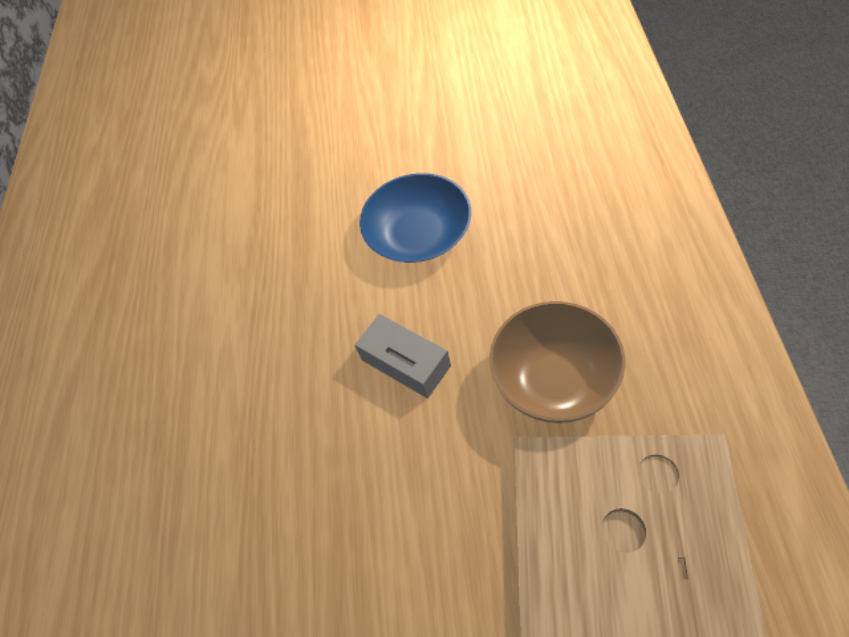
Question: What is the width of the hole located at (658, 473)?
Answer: 35 mm

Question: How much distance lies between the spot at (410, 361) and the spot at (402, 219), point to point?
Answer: 208 mm

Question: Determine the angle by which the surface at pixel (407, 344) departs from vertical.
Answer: 90 deg

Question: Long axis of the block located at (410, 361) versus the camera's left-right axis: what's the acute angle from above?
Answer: 35 deg

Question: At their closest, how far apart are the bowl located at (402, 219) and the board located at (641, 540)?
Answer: 222 mm

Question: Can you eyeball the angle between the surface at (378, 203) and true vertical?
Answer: 41 deg

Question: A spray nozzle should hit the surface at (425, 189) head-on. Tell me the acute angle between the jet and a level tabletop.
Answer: 46 deg

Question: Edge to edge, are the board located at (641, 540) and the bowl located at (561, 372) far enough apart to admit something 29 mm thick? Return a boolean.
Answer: false

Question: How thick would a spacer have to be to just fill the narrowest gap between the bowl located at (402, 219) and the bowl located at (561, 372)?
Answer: 120 mm

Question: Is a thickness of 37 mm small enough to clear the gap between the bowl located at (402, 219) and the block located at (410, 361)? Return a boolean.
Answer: true

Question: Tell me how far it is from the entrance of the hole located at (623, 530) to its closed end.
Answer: 10 mm

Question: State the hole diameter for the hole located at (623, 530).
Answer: 38 mm

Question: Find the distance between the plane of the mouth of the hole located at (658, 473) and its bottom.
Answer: 4 mm

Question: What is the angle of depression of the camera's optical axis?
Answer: 58 deg

